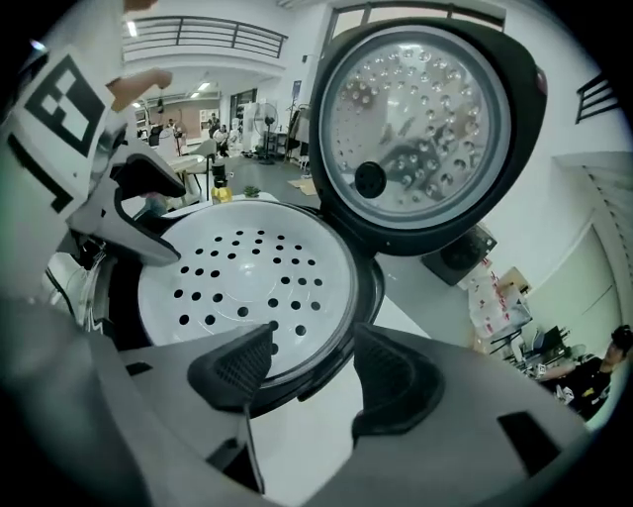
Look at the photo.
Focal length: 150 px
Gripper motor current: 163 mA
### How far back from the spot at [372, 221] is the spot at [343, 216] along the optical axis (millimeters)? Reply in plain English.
The depth of the spot at [343, 216] minus the depth of the spot at [372, 221] comes out to 35 mm.

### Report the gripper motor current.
The gripper motor current is 163 mA.

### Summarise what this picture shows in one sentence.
A fisheye view shows gripper jaws around an open, dark-rimmed cooker with its lid raised, in a bright indoor room with people in the background.

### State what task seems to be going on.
Grippers seem to be handling the white perforated steamer tray in an open cooker.

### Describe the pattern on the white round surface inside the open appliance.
Scattered dark round holes

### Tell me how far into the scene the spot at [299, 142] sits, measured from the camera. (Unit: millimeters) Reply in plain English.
The spot at [299, 142] has a depth from the camera of 3291 mm.

